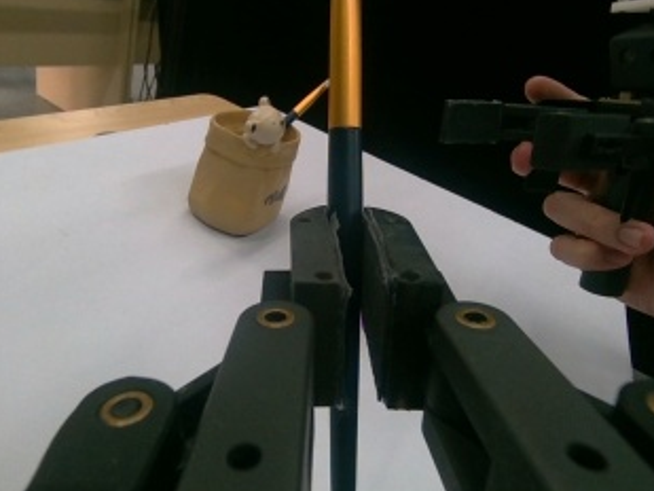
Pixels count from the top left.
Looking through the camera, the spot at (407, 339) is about 8.0 cm away.
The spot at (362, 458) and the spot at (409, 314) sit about 18.0 cm from each other.
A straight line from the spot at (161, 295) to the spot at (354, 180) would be 22.0 cm long.
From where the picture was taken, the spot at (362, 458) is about 23.1 cm away.
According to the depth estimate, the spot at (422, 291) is 7.7 cm from the camera.
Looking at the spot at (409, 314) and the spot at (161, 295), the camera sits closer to the spot at (409, 314).
